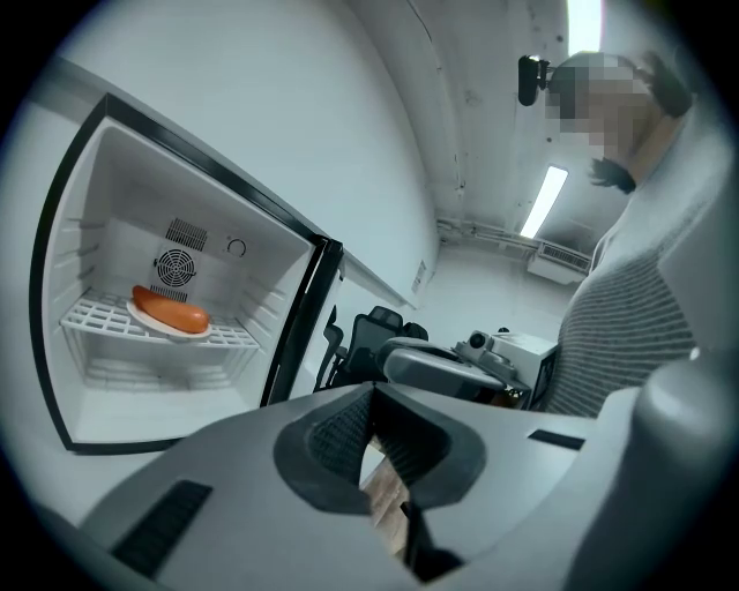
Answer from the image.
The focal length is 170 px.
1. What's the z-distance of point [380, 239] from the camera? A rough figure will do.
Roughly 160 cm.
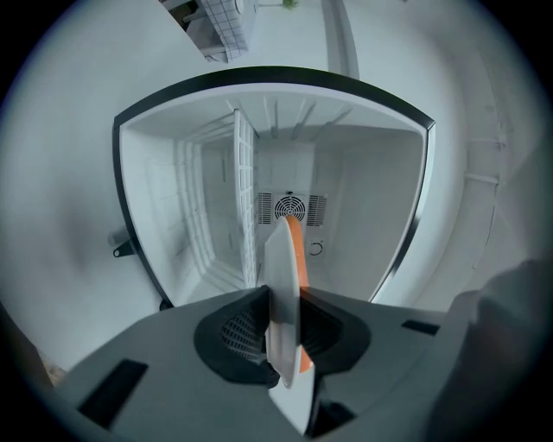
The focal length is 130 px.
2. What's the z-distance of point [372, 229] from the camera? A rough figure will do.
Roughly 21 cm.
